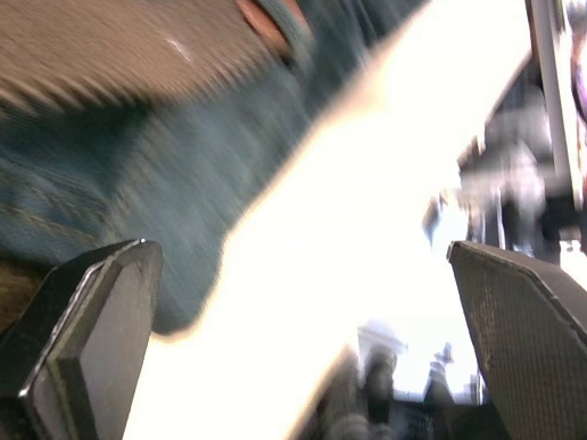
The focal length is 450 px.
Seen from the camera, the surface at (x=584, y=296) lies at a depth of 7.3 cm.
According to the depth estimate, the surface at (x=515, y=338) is 7.7 cm from the camera.
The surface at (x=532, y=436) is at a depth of 7.1 cm.
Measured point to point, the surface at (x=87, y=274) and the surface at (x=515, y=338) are 7.2 cm apart.
